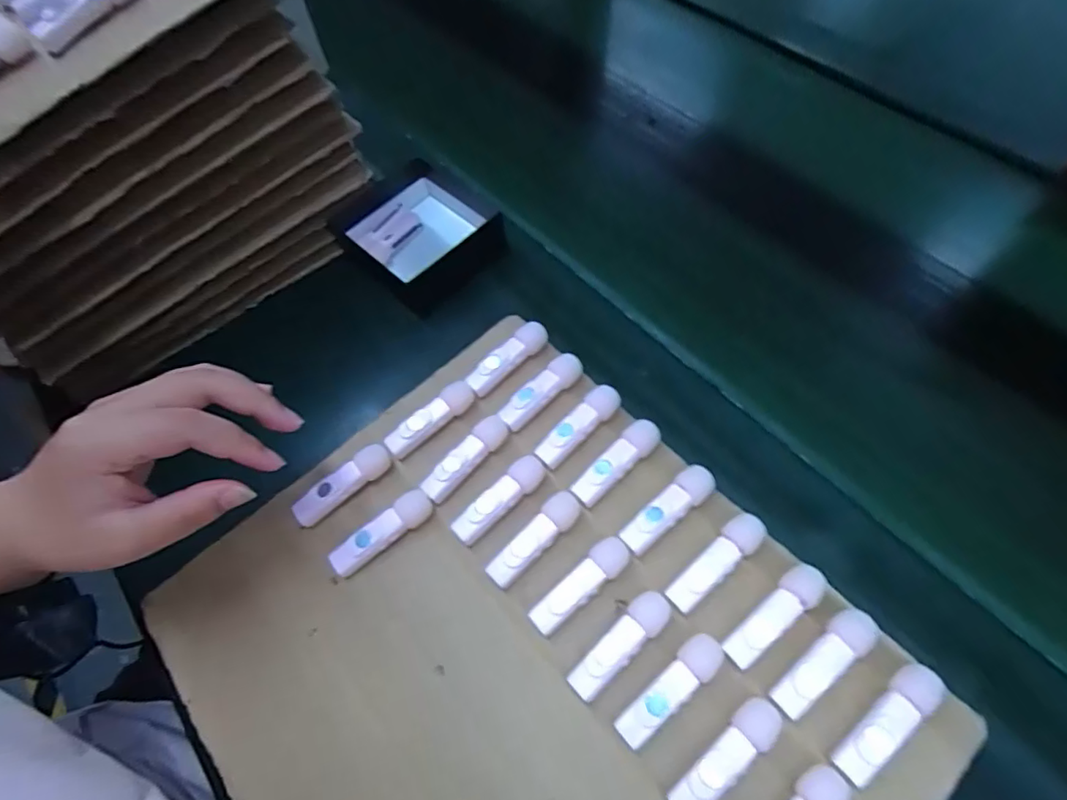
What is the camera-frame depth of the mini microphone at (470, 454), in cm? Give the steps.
Edge pixels: (427, 495), (502, 421)
Actual size across the view ~ 6.6 cm
Size in pixels = sqrt((502 - 427)**2 + (495 - 421)**2) = 105 px
Focal length ~ 560 px
Distance from the camera = focal length * actual size / size in pixels = 560 * 6.6 / 105 = 35.2 cm
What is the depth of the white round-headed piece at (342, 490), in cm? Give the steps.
Edge pixels: (295, 519), (387, 451)
Actual size across the view ~ 7.1 cm
Size in pixels = sqrt((387 - 295)**2 + (519 - 451)**2) = 114 px
Distance from the camera = focal length * actual size / size in pixels = 560 * 7.1 / 114 = 34.9 cm
